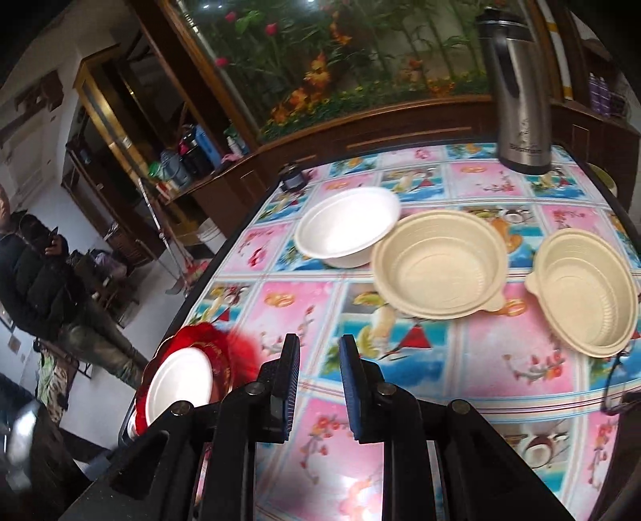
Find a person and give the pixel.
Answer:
[36, 276]

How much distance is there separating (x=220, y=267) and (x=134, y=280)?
3748mm

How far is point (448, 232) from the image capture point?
0.26 m

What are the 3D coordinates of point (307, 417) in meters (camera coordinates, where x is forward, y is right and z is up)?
(0.218, -0.009, -0.141)

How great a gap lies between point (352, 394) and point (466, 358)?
171mm

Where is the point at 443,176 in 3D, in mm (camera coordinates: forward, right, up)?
(386, 235, 186)

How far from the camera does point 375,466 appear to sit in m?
0.16

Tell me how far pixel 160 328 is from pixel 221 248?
1914 millimetres

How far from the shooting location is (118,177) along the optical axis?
266.0 centimetres

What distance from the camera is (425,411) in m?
0.07

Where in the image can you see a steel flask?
(516, 92)

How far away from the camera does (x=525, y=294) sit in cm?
19.4

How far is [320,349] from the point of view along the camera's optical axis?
268 millimetres

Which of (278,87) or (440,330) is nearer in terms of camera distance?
(440,330)

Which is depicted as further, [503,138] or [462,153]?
[462,153]

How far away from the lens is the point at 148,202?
1.78 meters

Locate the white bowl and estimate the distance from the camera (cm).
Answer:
(347, 226), 38.0 cm

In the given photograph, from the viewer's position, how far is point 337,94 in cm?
102.6

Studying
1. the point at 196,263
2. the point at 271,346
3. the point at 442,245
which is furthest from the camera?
the point at 196,263

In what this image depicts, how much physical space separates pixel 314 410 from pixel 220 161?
169.0 cm
